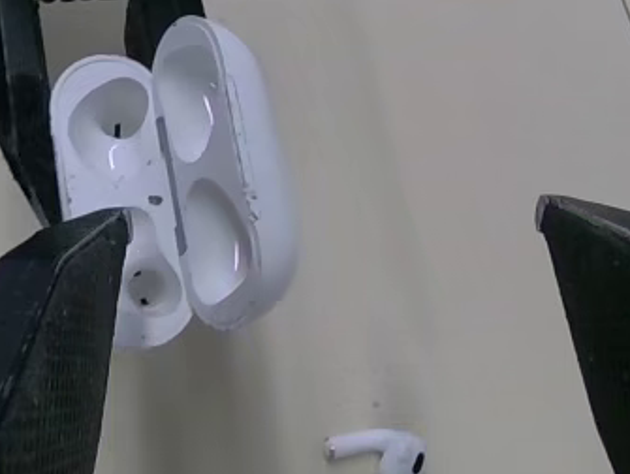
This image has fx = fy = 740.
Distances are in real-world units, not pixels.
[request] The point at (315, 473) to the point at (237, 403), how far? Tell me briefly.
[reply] Estimated: 3.1 cm.
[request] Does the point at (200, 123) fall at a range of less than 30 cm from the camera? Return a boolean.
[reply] true
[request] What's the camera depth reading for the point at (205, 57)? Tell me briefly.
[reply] I'd say 12.0 cm.
